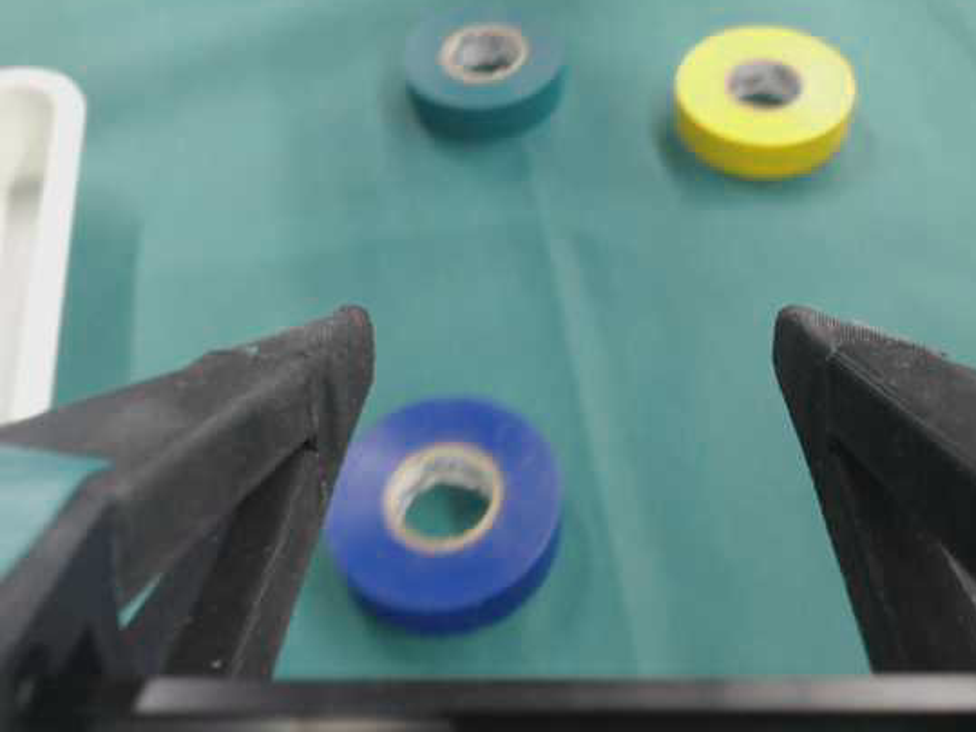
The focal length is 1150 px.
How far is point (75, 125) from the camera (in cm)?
45.2
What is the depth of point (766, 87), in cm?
50.2
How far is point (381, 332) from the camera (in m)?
0.43
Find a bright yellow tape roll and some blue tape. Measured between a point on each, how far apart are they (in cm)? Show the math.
Bright yellow tape roll: pixel (766, 96), depth ≈ 50.0 cm
Blue tape: pixel (457, 587), depth ≈ 34.5 cm
Difference across the image ≈ 21.1 cm
Depth difference = 50.0 - 34.5 = 15.5 cm
Total distance = √(difference across the image² + depth difference²) = √(21.1² + 15.5²) = 26.2 cm
